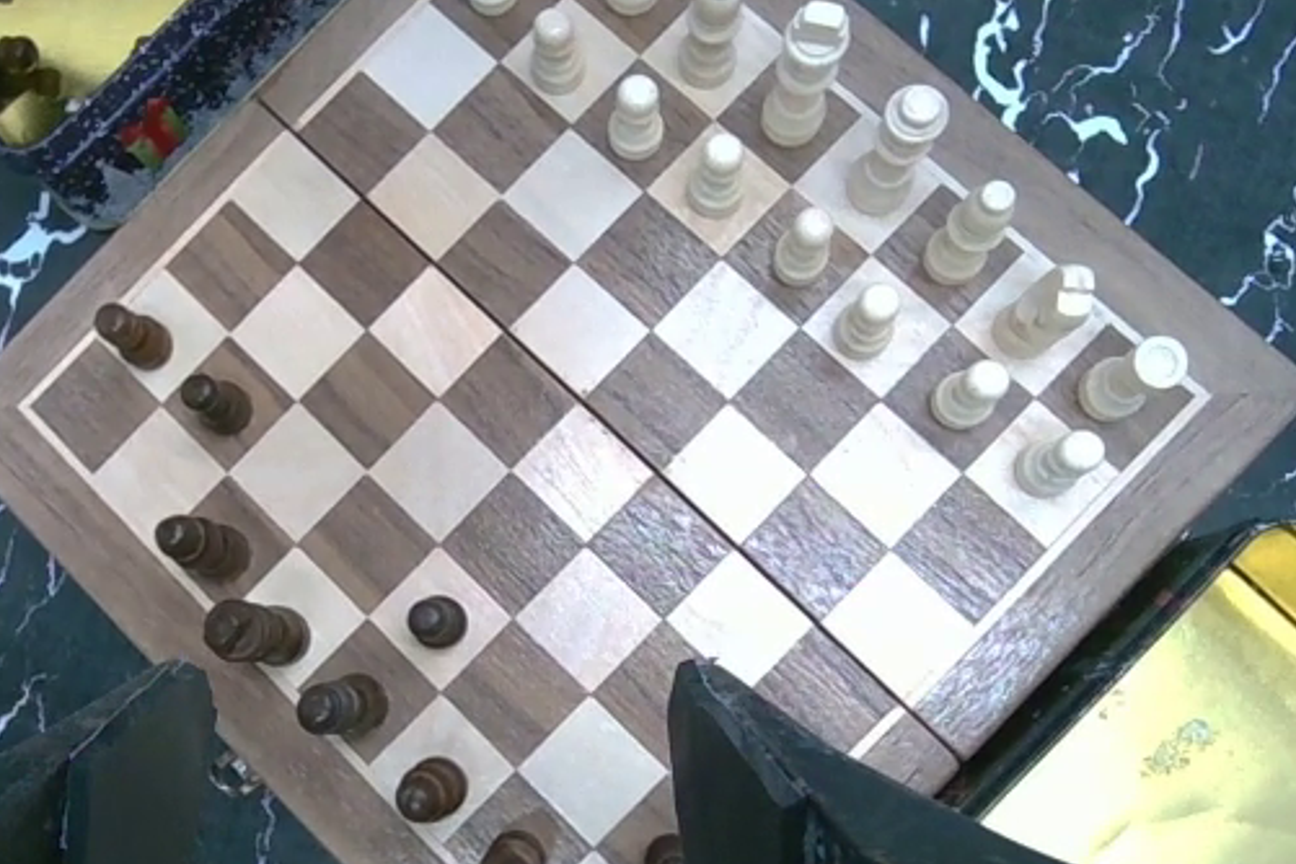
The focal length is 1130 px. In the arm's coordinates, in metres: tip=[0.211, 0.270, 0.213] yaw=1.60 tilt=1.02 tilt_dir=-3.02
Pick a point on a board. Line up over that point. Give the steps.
Board: at (567, 435)
Spot straight below the gripper: (547, 703)
Gap right in the image ≈ 0.007 m
Gap up in the image ≈ 0.077 m
Image right, in the arm's axes = (cos(yaw), sin(yaw)) = (cos(1.60), sin(1.60)) = (-0.029, 1.000)
Image up, in the arm's axes = (-sin(yaw), cos(yaw)) = (-1.000, -0.029)
Move = gap right · image right + gap up · image up = 0.007 · (-0.029, 1.000) + 0.077 · (-1.000, -0.029) = (-0.077, 0.005) m
New position = tip + move = (0.211, 0.270) + (-0.077, 0.005) = (0.134, 0.275) m
Distance to move = √((-0.077)² + 0.005²) = 0.077 m
Lined up to begin with (within 0.02 m)? 0.077 ≥ 0.02, so no
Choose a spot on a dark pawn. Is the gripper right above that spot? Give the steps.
Dark pawn: at (203, 544)
Spot straight below the gripper: (547, 703)
Gap right in the image ≈ -0.089 m
Gap up in the image ≈ 0.043 m
Image right, in the arm's axes = (cos(yaw), sin(yaw)) = (cos(1.60), sin(1.60)) = (-0.029, 1.000)
Image up, in the arm's axes = (-sin(yaw), cos(yaw)) = (-1.000, -0.029)
Move = gap right · image right + gap up · image up = -0.089 · (-0.029, 1.000) + 0.043 · (-1.000, -0.029) = (-0.040, -0.090) m
New position = tip + move = (0.211, 0.270) + (-0.040, -0.090) = (0.171, 0.180) m
Distance to move = √((-0.040)² + (-0.090)²) = 0.098 m
Lined up (within 0.02 m)? 0.098 ≥ 0.02, so no
